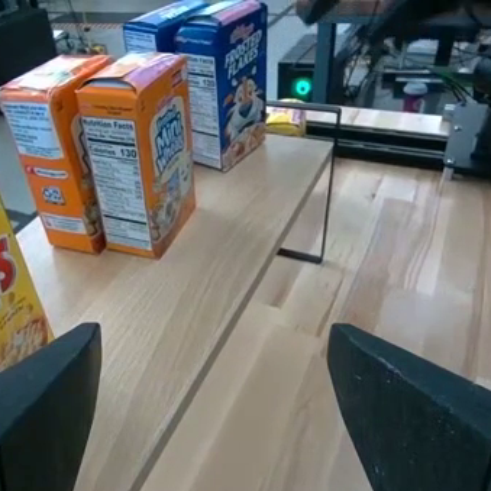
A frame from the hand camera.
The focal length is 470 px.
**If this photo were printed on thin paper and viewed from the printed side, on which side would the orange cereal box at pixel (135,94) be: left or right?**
Left.

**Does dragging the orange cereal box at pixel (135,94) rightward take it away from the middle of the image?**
No.

